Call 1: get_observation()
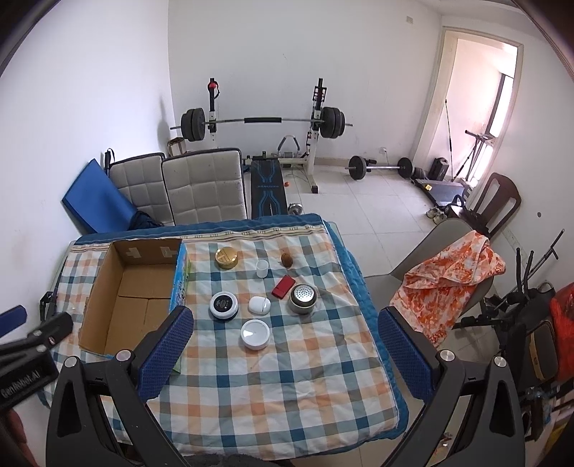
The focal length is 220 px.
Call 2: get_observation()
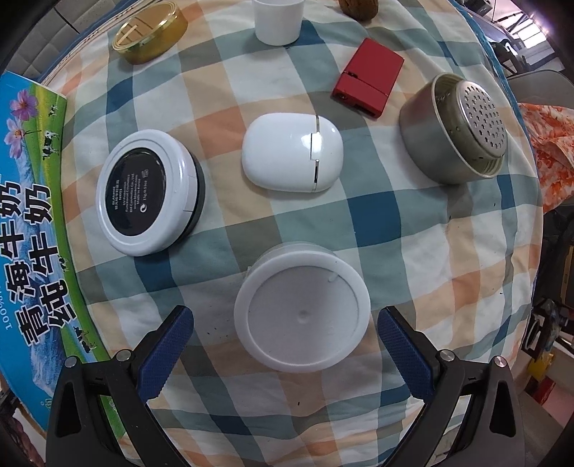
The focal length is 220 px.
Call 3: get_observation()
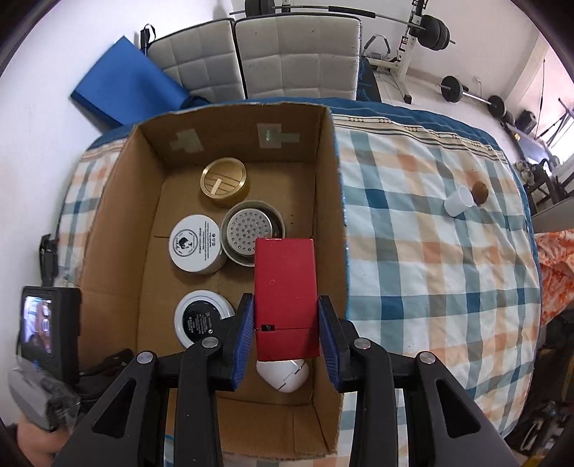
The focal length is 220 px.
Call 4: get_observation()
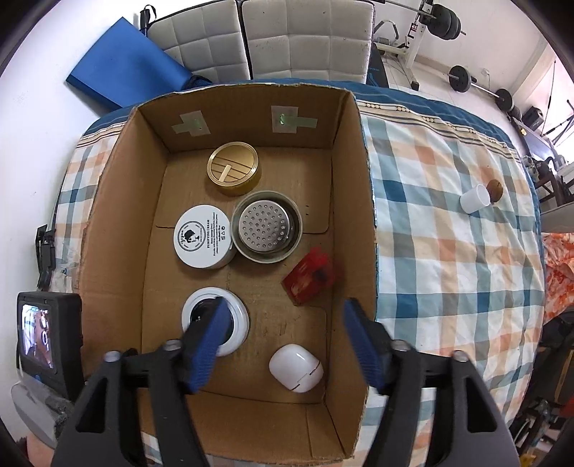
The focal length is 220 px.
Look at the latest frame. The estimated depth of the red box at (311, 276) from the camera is 22.9 cm.
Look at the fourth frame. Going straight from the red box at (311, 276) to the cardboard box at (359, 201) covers 9.6 cm.
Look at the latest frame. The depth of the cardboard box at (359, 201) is 17.0 cm.
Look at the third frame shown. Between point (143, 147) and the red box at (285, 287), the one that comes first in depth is the red box at (285, 287).
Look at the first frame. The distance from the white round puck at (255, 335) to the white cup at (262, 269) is 19.9 cm.
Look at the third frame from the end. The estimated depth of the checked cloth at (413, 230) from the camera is 13.9 cm.
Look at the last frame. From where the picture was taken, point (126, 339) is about 20.6 cm away.
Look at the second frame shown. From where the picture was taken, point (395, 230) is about 14.0 cm away.
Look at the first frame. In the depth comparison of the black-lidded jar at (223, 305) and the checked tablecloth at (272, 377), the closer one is the checked tablecloth.
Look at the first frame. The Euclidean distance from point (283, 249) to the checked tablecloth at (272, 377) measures 38.5 cm.
